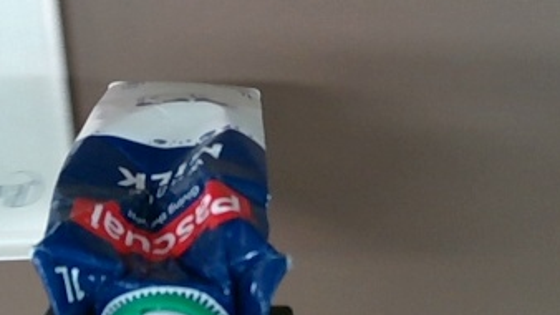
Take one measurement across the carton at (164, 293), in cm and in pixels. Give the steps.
Physical size ≈ 5.1 cm
Edge pixels: (46, 292), (273, 294)
Size in the image = √((273 − 46)² + (294 − 292)²) = 227 px
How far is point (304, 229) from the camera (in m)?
0.461
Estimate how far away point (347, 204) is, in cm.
45.5
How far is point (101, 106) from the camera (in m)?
0.230
